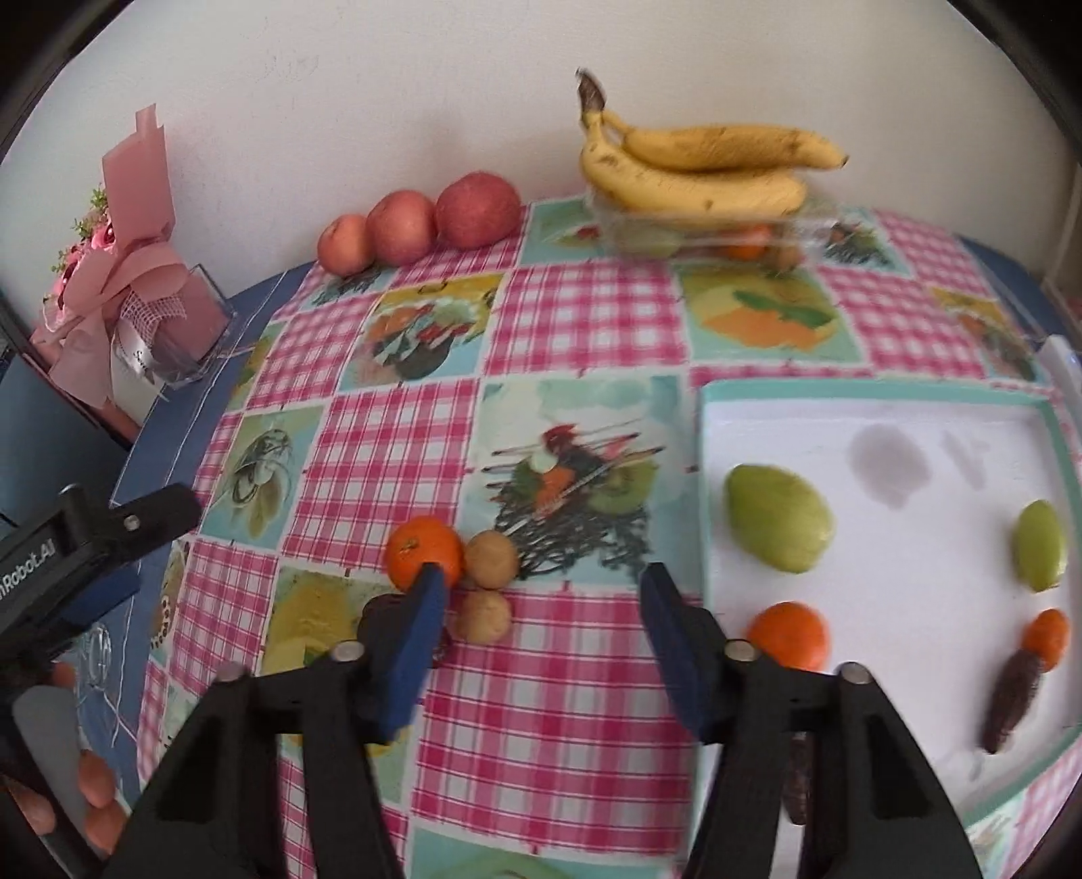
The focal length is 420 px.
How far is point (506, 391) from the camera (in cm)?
23.8
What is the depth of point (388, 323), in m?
0.301
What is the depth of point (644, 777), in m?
0.131
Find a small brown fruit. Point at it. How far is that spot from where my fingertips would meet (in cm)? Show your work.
Where the fingertips would meet: at (543, 579), depth ≈ 12.9 cm
Small brown fruit: at (490, 554), depth ≈ 17.4 cm
Ahead = object depth - fingertip depth = 17.4 - 12.9 = 4.5 cm
Right of the fingertips ≈ -2.2 cm
Down from the fingertips ≈ 0.2 cm
Distance = sqrt(ahead^2 + right^2 + down^2) = sqrt(4.5^2 + (-2.2)^2 + 0.2^2) = 5.0 cm
